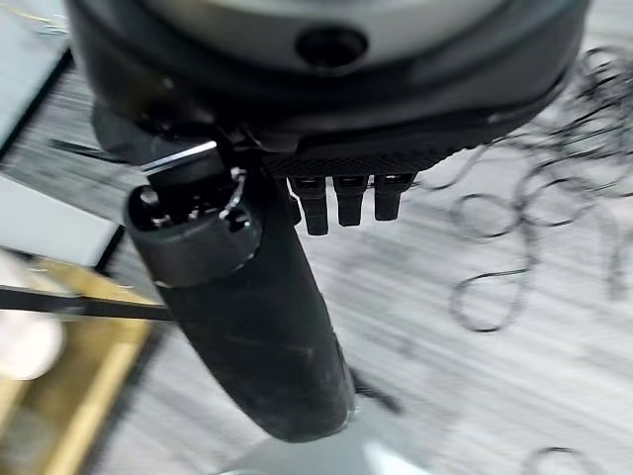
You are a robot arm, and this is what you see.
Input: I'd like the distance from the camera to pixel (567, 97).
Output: 61.7 cm
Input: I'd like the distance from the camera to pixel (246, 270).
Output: 6.6 cm
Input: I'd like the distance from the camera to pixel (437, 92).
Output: 4.8 cm
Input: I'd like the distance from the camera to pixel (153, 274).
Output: 6.4 cm
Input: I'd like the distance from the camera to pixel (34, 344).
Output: 39.7 cm
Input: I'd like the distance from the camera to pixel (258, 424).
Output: 9.5 cm
